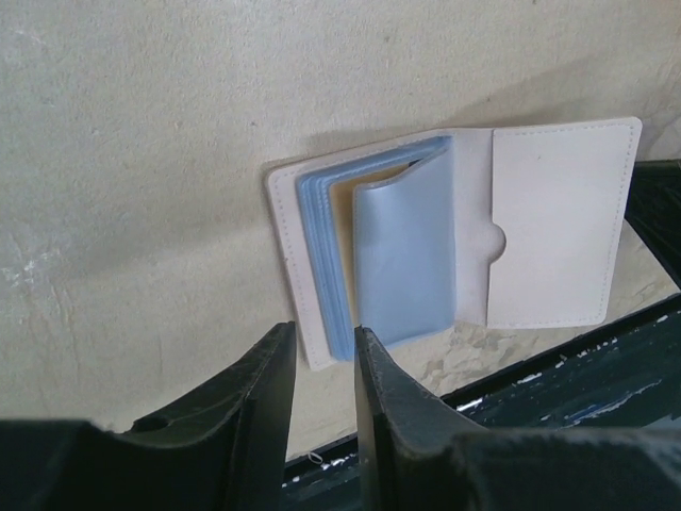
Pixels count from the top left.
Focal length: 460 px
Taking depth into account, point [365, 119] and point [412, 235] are 2.1 in apart.
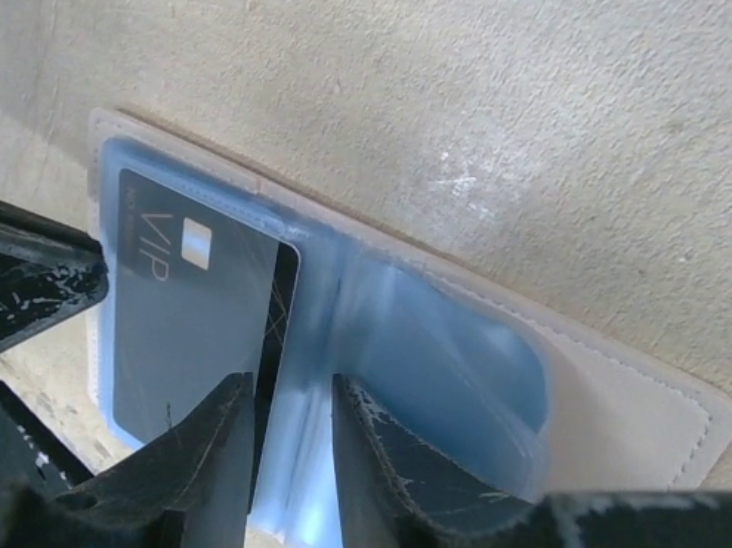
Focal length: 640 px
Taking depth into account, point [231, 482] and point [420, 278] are 2.2 in apart.
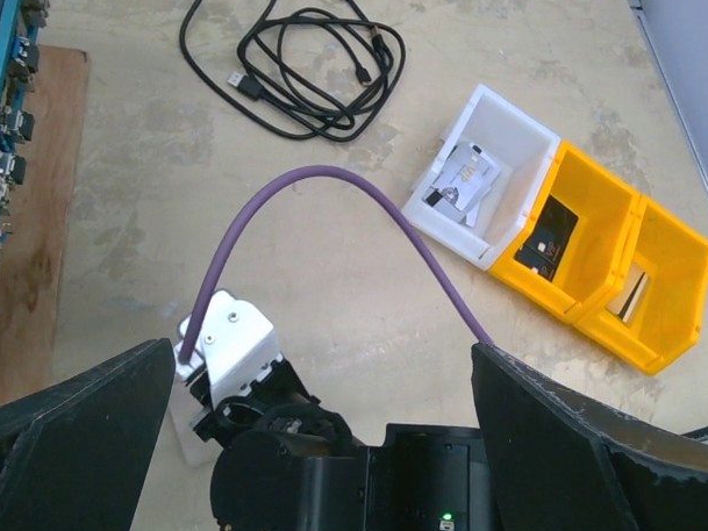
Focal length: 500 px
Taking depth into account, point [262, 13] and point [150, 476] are 21.3 in apart.
